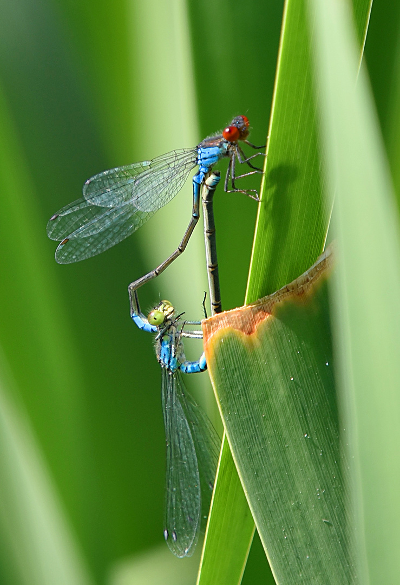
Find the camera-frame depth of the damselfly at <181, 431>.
74 mm.

